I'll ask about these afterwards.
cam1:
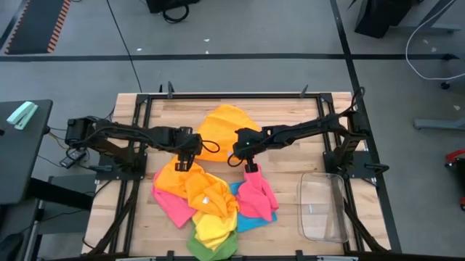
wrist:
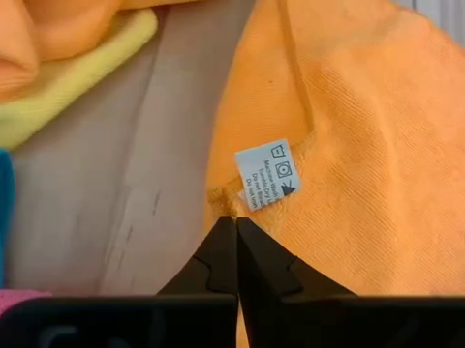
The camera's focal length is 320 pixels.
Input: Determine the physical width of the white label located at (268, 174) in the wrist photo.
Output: Approx. 2.2 cm
